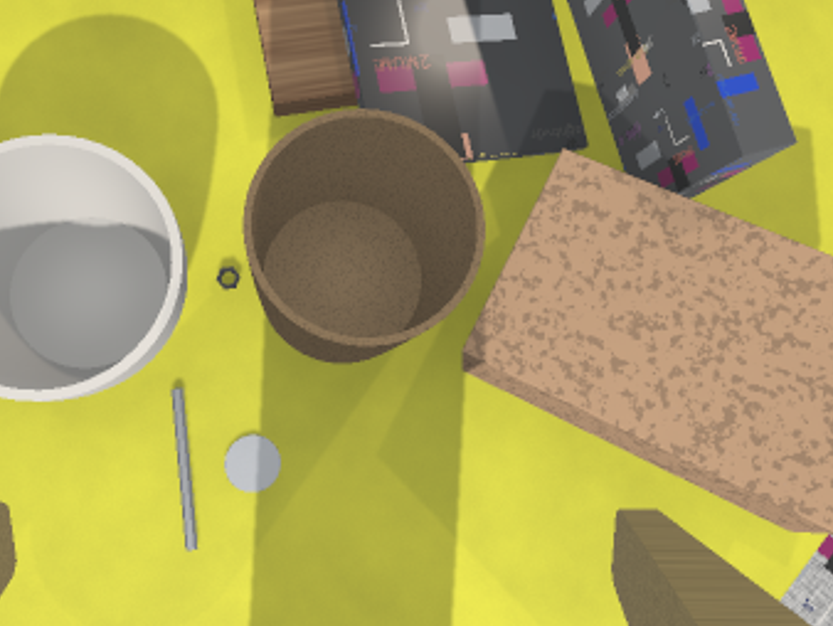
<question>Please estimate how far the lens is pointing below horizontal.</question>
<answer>78°</answer>
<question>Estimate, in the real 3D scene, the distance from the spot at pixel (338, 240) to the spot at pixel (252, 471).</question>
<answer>115 mm</answer>
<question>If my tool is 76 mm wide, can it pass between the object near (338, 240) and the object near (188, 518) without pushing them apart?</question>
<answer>Nope</answer>
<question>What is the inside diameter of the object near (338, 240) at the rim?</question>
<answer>78 mm</answer>
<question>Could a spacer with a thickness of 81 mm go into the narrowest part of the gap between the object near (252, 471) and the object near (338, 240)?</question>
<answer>Nope</answer>
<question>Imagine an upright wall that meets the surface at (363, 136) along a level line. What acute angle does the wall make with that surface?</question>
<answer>0°</answer>
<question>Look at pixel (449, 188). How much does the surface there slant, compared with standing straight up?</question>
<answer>0°</answer>
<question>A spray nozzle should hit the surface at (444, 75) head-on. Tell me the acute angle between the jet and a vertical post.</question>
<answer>9°</answer>
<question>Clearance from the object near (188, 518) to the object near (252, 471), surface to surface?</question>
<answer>15 mm</answer>
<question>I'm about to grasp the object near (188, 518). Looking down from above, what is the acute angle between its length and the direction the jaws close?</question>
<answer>82°</answer>
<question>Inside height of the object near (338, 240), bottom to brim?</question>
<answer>107 mm</answer>
